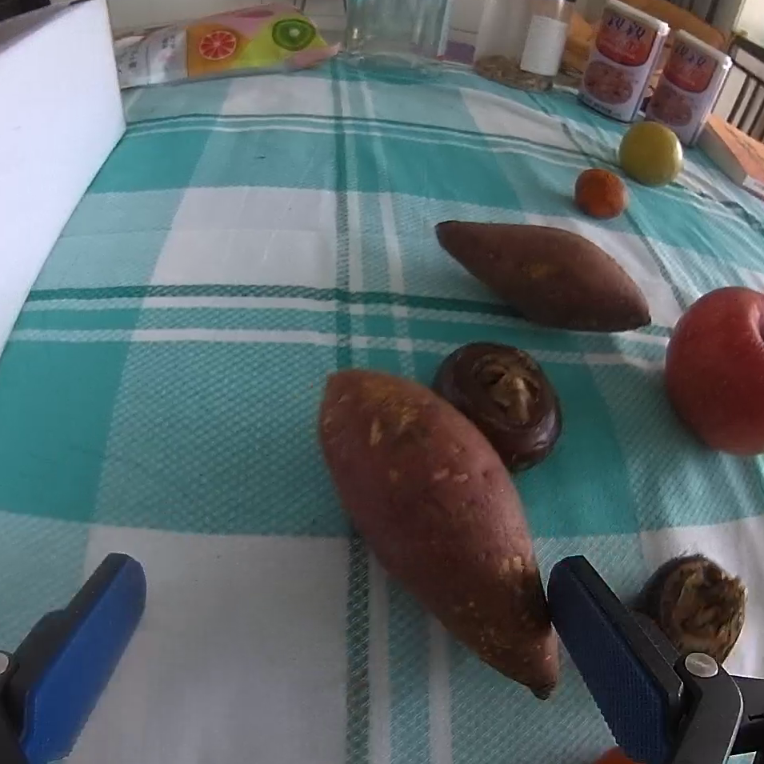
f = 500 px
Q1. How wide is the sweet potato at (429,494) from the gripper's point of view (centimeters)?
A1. Approximately 3.6 cm.

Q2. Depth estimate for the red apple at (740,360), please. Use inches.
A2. Somewhere near 5.1 in.

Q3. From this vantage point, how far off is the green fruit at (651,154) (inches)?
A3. 10.3 in, roughly.

